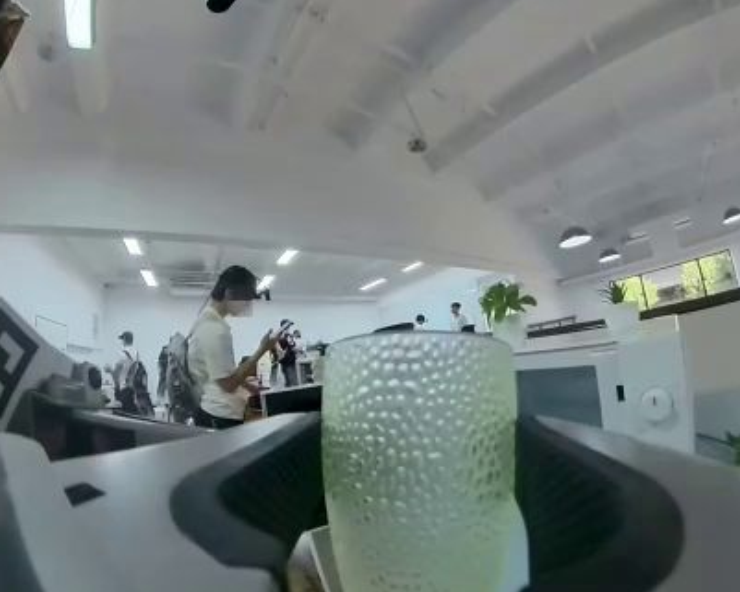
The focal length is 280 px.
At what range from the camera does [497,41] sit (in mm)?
1942

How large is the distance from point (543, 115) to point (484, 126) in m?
0.811

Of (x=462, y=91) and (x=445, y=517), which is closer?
(x=445, y=517)

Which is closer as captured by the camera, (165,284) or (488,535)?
(488,535)

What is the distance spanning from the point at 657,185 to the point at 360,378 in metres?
5.934

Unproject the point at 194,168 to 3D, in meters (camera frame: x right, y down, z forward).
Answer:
(-1.818, -1.247, 2.527)

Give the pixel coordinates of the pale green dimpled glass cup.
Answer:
(423, 480)

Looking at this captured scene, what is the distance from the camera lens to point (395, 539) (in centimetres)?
6.8

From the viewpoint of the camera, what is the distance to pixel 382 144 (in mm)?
3420

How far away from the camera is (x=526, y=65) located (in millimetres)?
2173

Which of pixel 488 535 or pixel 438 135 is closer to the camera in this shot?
pixel 488 535

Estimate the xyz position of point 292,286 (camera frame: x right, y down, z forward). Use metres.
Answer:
(-1.630, -0.186, 5.876)

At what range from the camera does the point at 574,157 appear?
3118 mm

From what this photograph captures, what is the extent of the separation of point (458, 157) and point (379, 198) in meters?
1.303

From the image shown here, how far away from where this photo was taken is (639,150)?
102.72 inches

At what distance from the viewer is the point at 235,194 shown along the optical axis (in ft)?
8.953

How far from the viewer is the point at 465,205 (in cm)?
445.8

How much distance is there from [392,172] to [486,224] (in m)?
2.122
